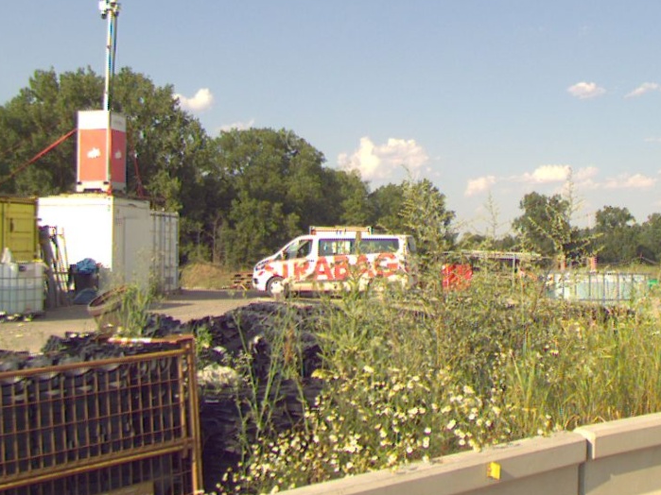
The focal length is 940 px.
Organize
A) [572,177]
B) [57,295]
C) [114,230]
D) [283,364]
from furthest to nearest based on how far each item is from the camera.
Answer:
1. [114,230]
2. [57,295]
3. [283,364]
4. [572,177]

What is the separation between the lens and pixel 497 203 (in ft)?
19.0

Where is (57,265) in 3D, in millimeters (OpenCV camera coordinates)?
(-6445, 416, 22620)

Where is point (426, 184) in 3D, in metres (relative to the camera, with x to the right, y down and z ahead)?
(0.54, -0.34, 5.26)

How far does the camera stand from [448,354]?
239 inches

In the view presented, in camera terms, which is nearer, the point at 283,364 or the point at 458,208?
the point at 458,208

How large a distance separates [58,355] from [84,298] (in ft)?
69.2

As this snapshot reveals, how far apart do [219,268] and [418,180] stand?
3623cm

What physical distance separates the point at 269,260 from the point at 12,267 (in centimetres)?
1105

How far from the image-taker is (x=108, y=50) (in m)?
27.0

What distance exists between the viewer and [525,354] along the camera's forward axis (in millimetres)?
5693

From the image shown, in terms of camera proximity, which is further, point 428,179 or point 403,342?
point 428,179

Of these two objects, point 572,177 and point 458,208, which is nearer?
point 572,177

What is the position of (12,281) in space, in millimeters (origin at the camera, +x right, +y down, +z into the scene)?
(-6504, 647, 19656)

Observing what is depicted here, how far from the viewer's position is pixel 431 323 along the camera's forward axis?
212 inches

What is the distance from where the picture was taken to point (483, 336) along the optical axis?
17.0 ft

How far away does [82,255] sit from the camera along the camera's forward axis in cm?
2609

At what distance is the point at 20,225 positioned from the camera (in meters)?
21.8

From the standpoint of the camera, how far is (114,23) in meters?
27.1

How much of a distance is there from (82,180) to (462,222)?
22.6m

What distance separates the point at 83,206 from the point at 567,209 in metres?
22.7

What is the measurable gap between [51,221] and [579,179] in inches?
914

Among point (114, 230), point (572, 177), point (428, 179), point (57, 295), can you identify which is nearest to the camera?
point (572, 177)
